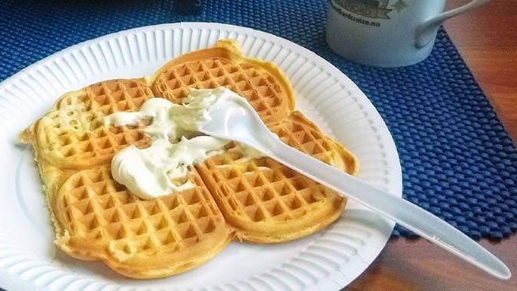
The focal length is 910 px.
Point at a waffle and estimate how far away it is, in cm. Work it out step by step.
Location: (214, 180)
Edges: (43, 182), (355, 159)
Apparent span = sqrt((355 - 43)^2 + (182 - 159)^2) = 313 px
Actual span: about 14.1 cm
Depth = focal length * actual span / apparent span = 910 * 14.1 / 313 = 41.0 cm
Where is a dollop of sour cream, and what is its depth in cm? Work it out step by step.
Location: (168, 142)
Edges: (118, 181), (235, 93)
Apparent span = sqrt((235 - 118)^2 + (181 - 93)^2) = 146 px
Actual span: about 6.7 cm
Depth = focal length * actual span / apparent span = 910 * 6.7 / 146 = 41.8 cm
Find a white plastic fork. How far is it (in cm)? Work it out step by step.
Location: (346, 183)
Edges: (207, 110), (510, 274)
Apparent span = sqrt((510 - 207)^2 + (274 - 110)^2) = 345 px
Actual span: about 14.9 cm
Depth = focal length * actual span / apparent span = 910 * 14.9 / 345 = 39.3 cm
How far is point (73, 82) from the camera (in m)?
0.485
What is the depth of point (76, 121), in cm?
44.9
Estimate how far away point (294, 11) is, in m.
0.591
